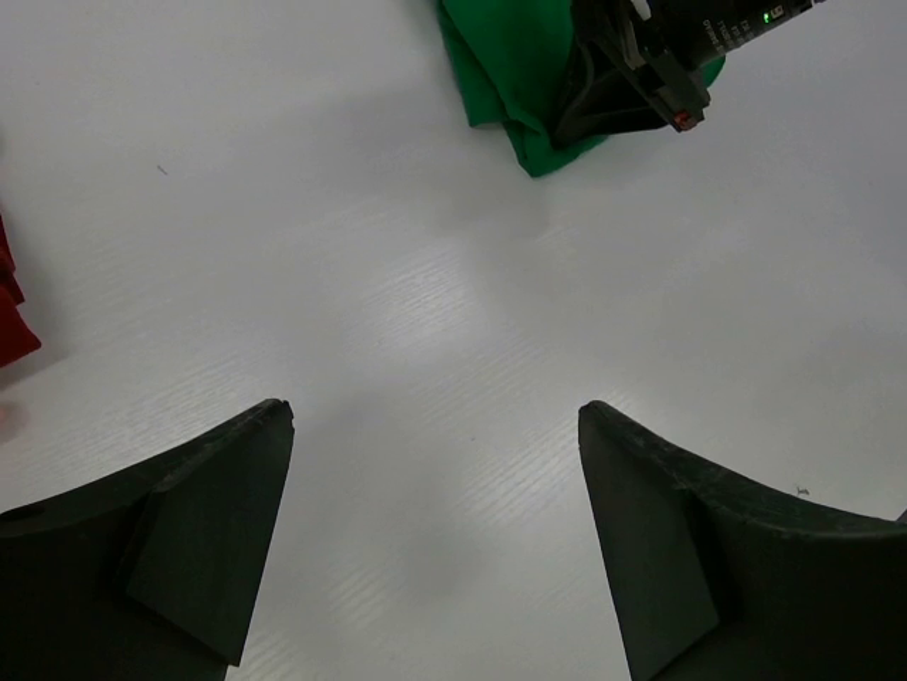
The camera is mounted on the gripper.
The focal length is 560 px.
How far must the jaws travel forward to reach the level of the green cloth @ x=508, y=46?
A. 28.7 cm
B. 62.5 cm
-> A.
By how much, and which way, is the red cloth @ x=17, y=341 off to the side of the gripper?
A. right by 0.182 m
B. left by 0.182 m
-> B.
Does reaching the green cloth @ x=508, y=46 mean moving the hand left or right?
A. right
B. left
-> A.
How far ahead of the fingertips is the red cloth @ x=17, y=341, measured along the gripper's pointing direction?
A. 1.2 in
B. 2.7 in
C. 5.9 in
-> B.
